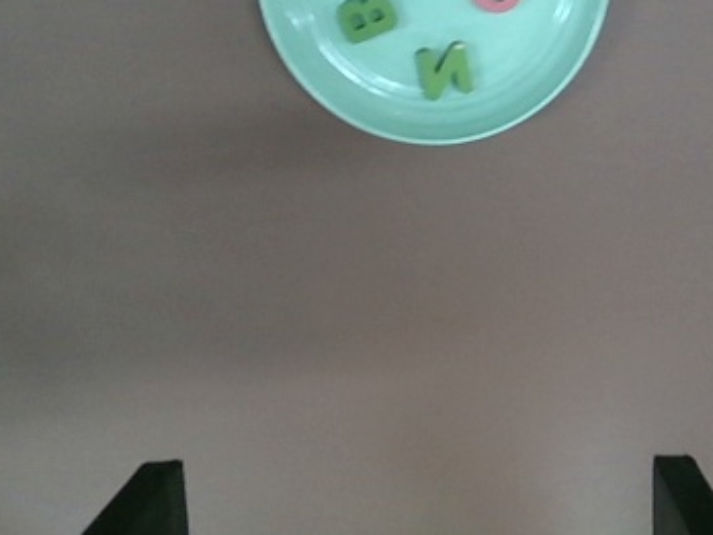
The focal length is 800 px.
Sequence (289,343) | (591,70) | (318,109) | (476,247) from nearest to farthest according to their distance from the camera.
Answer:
(591,70)
(318,109)
(476,247)
(289,343)

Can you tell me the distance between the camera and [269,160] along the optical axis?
0.518m

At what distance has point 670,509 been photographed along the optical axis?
13.1 centimetres

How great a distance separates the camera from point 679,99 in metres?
0.468

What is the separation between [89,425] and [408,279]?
0.269m

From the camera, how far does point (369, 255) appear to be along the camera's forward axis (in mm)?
543

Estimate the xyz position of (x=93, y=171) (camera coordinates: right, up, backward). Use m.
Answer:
(-0.167, 0.063, -0.534)

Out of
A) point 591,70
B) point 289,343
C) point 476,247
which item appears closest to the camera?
point 591,70

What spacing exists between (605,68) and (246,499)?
0.428 metres

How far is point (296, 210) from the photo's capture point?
533mm

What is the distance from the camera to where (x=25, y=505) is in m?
0.679

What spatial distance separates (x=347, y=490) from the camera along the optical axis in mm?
645

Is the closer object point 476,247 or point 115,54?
point 115,54

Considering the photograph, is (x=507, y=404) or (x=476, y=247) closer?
(x=476, y=247)

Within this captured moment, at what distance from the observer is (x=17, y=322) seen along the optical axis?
596 millimetres

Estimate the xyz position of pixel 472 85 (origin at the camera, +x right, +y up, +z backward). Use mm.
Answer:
(70, 111, -470)

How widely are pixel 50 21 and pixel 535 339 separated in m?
0.375

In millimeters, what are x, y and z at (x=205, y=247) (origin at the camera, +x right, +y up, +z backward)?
(-99, 15, -552)

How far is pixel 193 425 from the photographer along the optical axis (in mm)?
626

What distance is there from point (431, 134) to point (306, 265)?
0.134 metres

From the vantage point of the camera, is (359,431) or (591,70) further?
(359,431)

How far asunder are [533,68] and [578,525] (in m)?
0.383

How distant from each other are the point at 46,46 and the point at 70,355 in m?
0.224
